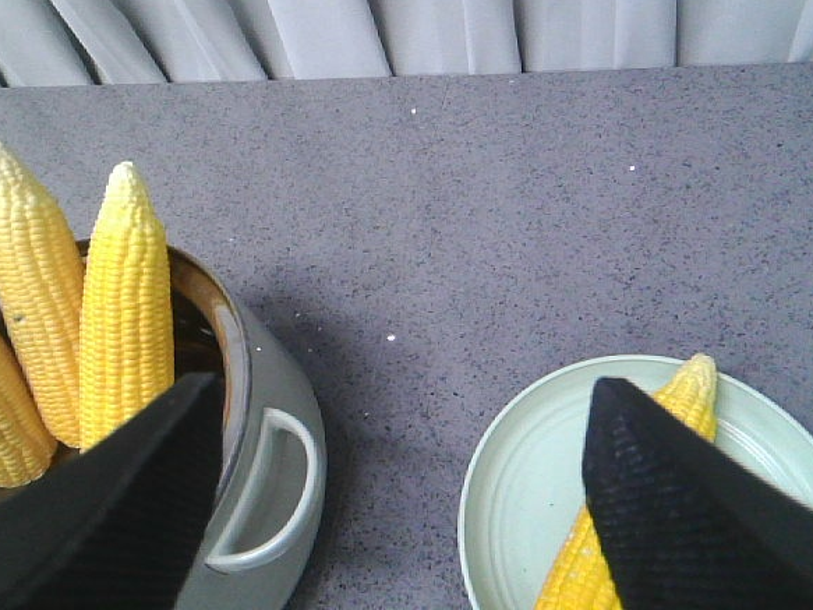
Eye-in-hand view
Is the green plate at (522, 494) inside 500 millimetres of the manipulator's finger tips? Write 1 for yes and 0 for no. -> 1
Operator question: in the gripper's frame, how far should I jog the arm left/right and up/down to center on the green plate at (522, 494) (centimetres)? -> 6.7 centimetres to the right, 19.8 centimetres down
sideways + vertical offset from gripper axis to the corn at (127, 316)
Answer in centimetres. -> 14.0 centimetres to the left, 8.6 centimetres down
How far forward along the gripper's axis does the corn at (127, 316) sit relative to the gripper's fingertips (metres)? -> 0.218 metres
